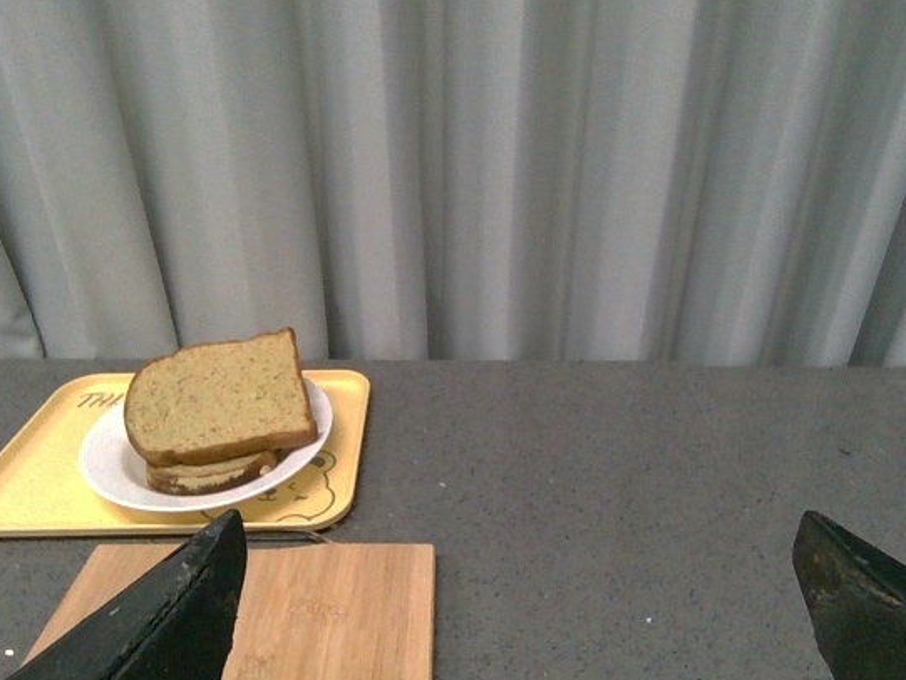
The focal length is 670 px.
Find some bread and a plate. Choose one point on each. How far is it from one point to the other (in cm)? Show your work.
Bread: at (213, 402), depth ≈ 51.3 cm
Plate: at (113, 469), depth ≈ 51.8 cm
Difference across the image ≈ 9.7 cm
Depth difference = 51.8 - 51.3 = 0.5 cm
Straight-line distance = √(difference across the image² + depth difference²) = √(9.7² + 0.5²) = 9.7 cm
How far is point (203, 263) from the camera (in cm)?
68.8
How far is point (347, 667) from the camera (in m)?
0.376
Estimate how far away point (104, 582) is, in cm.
44.6
